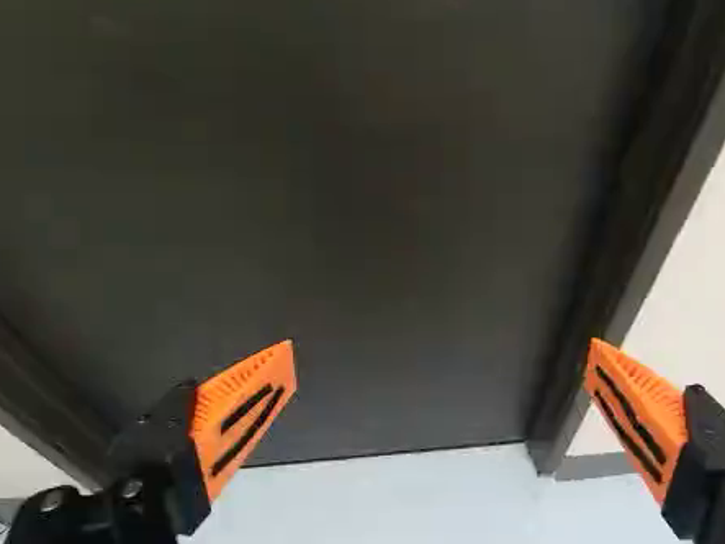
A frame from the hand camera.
[INFO] farther from lens, the point at (555,176) or the point at (405,536): the point at (405,536)
[INFO] the point at (81,441) observed depth: 80.2 cm
[INFO] the point at (81,441) to the point at (405,536) straight line: 62.8 cm
[INFO] Euclidean distance the point at (431,356) to the point at (406,331): 8.1 cm
[INFO] depth of the point at (23,487): 91.9 cm
[INFO] the point at (300,99) → the point at (23,487) length: 99.9 cm
[INFO] the point at (406,331) distance from viewpoint: 68.7 cm
